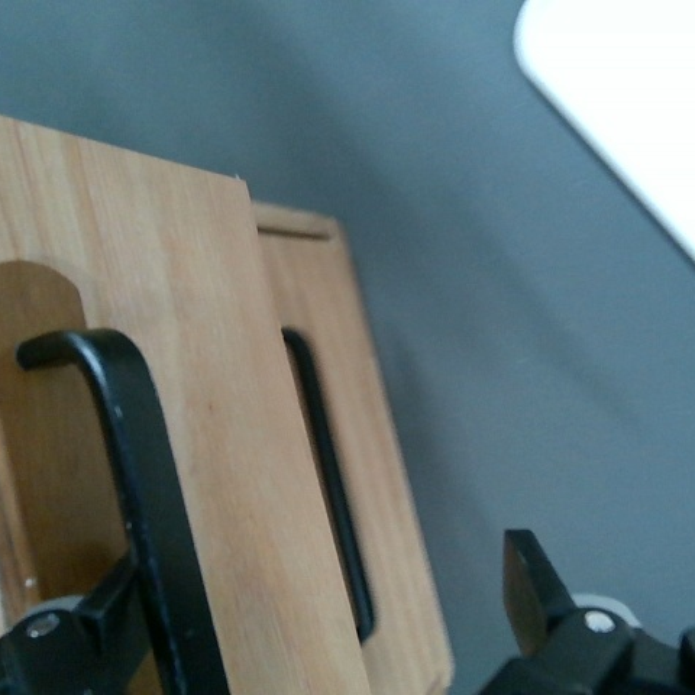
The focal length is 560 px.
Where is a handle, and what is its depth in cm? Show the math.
Position in the image: (340, 514)
Edges: (294, 328), (370, 635)
Apparent size = sqrt((370 - 294)^2 + (635 - 328)^2) = 316 px
True size ≈ 16.3 cm
Distance = focal length * true size / apparent size = 560 * 16.3 / 316 = 28.9 cm
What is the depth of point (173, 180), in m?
0.211
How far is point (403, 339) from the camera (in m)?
0.392
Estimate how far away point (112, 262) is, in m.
0.181
